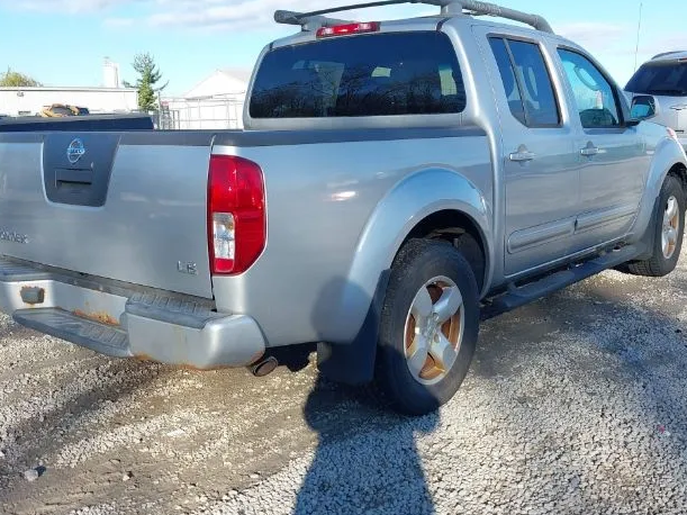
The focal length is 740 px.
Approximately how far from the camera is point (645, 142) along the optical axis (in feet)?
18.5

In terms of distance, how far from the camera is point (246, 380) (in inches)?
159

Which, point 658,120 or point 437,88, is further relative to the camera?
point 658,120

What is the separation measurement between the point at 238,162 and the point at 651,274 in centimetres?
468

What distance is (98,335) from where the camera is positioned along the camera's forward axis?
10.6 ft

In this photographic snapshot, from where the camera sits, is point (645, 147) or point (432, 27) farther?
point (645, 147)

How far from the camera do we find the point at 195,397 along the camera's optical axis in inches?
150

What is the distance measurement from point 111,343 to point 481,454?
1.67 metres

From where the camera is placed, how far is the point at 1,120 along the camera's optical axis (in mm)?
7740

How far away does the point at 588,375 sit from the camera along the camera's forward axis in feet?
13.7

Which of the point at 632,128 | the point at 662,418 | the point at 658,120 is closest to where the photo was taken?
the point at 662,418

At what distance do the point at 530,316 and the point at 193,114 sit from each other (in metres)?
35.2

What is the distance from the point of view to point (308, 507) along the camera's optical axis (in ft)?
9.30

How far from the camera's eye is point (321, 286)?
9.95ft

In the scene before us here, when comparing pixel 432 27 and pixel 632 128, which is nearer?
pixel 432 27

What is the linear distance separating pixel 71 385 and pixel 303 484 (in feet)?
5.40

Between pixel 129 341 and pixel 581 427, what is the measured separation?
210 centimetres

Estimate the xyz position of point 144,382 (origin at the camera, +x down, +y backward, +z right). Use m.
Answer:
(0.68, -3.98, -1.08)

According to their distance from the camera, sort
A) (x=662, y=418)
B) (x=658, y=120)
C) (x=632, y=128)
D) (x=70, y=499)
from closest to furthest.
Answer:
(x=70, y=499) < (x=662, y=418) < (x=632, y=128) < (x=658, y=120)

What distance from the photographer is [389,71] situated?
4.22 metres

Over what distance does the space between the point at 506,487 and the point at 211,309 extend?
1367 mm

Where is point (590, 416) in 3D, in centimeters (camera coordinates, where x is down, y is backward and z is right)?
(77, -364, 119)

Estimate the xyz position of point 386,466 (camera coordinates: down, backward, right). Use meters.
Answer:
(0.88, -3.14, 0.18)
